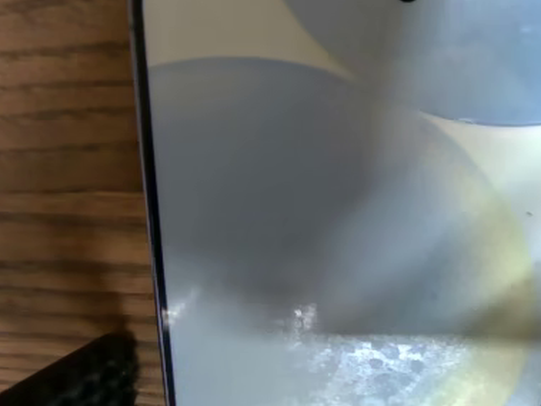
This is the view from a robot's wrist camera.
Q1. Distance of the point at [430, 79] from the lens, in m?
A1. 0.061

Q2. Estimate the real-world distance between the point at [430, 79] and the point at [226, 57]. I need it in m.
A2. 0.028

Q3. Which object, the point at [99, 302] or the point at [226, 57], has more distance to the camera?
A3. point at [99, 302]

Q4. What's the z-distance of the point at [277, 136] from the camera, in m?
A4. 0.068

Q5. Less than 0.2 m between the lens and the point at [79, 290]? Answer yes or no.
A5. yes

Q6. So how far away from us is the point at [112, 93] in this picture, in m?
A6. 0.078

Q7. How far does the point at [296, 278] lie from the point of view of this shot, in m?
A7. 0.077

